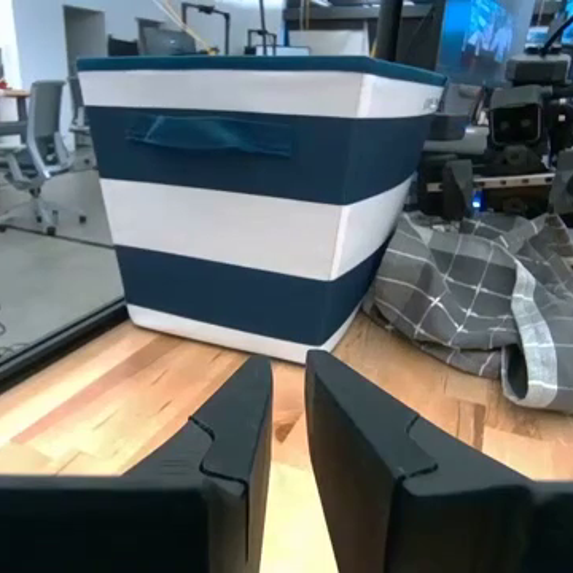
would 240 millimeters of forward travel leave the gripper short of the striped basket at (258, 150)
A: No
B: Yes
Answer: B: Yes
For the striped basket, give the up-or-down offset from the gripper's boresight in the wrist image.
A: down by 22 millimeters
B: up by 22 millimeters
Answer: B: up by 22 millimeters
